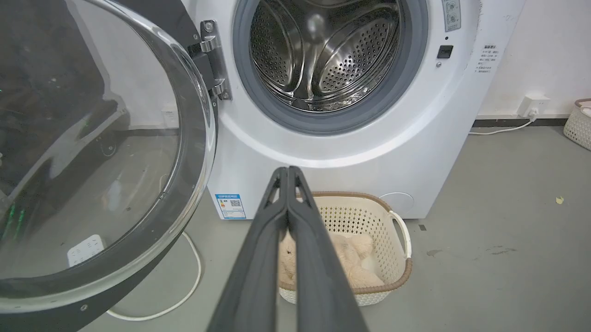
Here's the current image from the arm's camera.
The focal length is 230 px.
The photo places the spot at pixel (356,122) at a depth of 484mm.
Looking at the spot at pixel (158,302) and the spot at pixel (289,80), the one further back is the spot at pixel (289,80).
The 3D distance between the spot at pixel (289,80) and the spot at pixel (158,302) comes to 715mm.
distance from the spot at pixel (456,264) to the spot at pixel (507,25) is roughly 548mm
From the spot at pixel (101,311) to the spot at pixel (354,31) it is 836mm.
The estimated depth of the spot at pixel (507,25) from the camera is 337mm.
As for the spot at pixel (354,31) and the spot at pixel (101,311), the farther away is the spot at pixel (354,31).
